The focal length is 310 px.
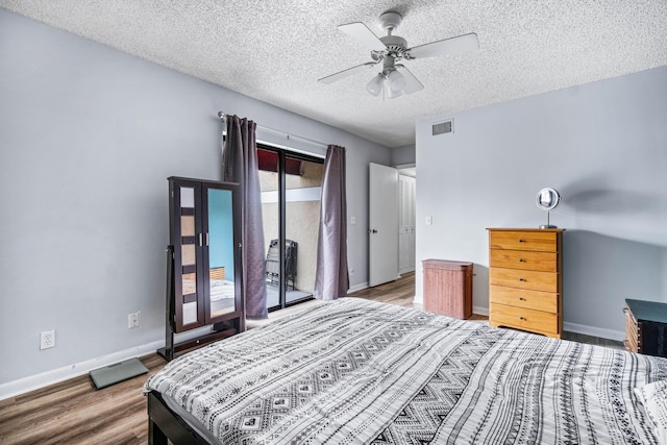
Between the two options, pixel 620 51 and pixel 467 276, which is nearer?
pixel 620 51

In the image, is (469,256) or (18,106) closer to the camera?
(18,106)

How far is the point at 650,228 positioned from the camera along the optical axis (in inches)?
112

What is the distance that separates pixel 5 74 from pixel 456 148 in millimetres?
4192

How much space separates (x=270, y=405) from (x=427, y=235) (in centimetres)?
355

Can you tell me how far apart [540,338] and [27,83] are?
354 centimetres

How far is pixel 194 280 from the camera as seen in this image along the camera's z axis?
2660 millimetres

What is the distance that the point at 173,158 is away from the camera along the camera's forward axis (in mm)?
2871

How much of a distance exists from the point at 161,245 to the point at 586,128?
4244mm

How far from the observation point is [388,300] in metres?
4.37

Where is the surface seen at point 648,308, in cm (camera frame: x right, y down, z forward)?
(213, 58, 211)

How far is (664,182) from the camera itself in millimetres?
2781

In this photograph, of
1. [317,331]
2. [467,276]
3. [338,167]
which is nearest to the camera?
[317,331]

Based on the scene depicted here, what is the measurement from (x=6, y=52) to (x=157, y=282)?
6.23ft

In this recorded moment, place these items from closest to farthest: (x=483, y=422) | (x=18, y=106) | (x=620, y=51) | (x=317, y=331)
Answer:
1. (x=483, y=422)
2. (x=317, y=331)
3. (x=18, y=106)
4. (x=620, y=51)

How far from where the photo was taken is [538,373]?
1.23 metres

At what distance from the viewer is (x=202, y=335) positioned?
10.1 ft

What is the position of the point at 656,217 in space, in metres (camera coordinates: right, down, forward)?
(2.91, -0.05, 2.82)

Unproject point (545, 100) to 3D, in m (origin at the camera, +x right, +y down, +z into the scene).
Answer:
(2.28, -1.31, 3.35)

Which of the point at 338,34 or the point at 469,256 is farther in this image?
the point at 469,256

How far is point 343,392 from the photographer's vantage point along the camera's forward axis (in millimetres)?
1104

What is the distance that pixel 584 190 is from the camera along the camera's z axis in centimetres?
315

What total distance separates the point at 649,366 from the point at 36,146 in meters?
3.62
